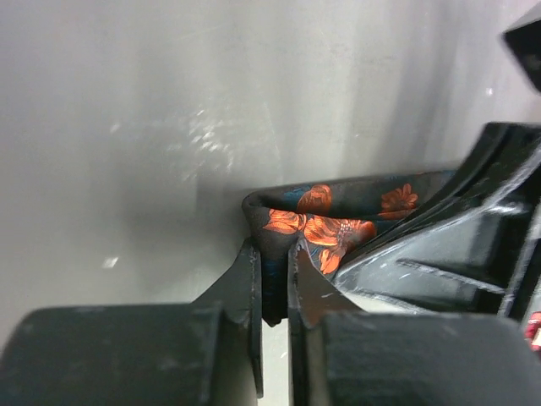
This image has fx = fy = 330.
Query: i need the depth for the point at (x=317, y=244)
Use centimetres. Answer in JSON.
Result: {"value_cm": 15.4}
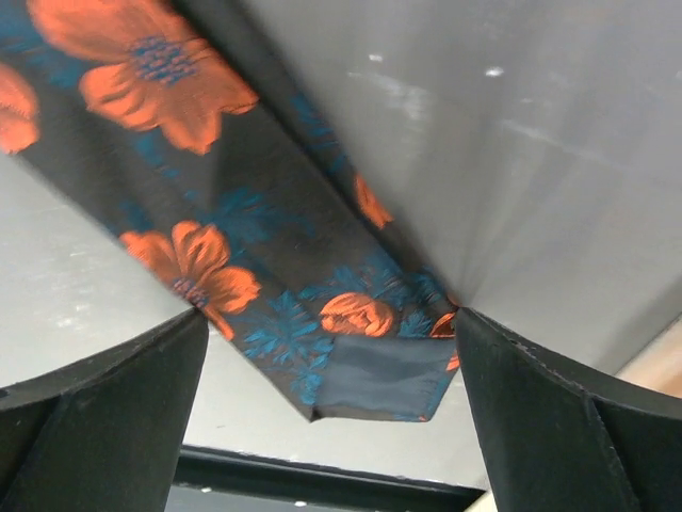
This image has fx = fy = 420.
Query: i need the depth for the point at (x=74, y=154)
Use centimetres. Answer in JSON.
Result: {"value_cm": 11.4}
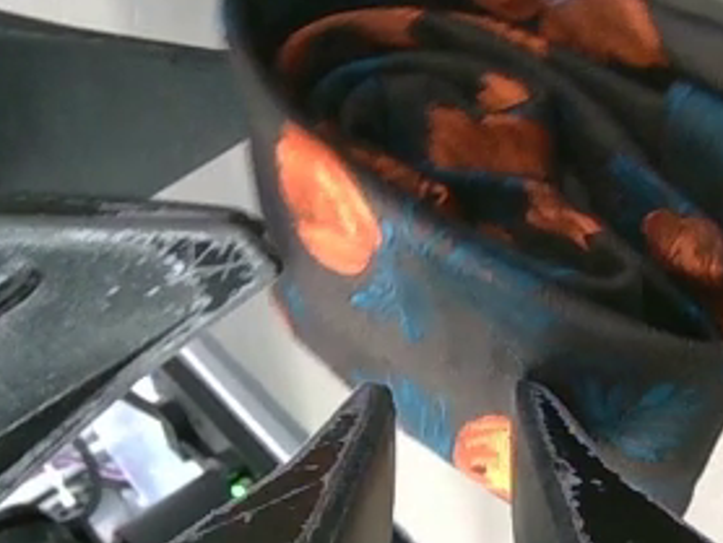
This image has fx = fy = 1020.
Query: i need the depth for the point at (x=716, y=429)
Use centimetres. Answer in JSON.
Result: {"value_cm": 13.2}
